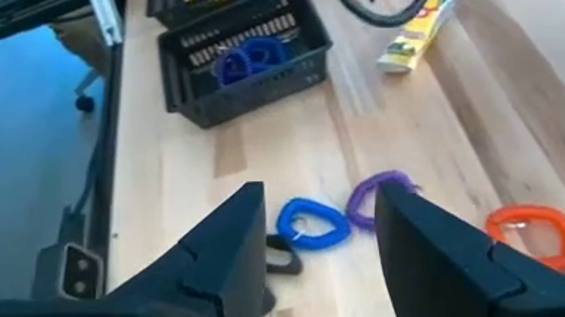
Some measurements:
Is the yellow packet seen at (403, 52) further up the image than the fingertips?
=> Yes.
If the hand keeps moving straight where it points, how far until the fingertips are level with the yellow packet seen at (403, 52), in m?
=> 0.316 meters along the approach axis.
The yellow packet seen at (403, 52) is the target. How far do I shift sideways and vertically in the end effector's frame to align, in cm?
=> It's 9.3 centimeters to the right and 3.8 centimeters down in the gripper's frame.
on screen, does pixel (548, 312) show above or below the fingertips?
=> Pixel (548, 312) appears below the fingertips in the photo.
